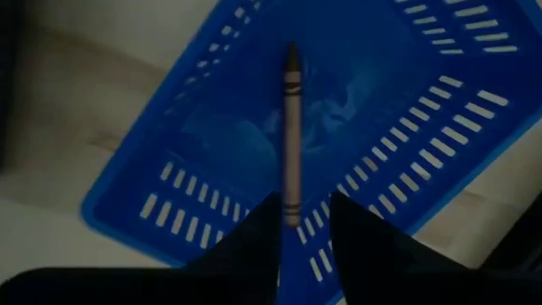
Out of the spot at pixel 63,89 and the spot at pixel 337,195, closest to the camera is the spot at pixel 337,195.
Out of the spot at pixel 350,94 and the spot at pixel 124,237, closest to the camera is the spot at pixel 124,237.
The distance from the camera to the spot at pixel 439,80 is 15 cm.
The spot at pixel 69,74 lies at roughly 14 cm from the camera.
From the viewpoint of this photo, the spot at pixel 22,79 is 14 cm away.
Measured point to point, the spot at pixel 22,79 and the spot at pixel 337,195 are 15 cm apart.
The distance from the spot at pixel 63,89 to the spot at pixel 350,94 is 14 cm.
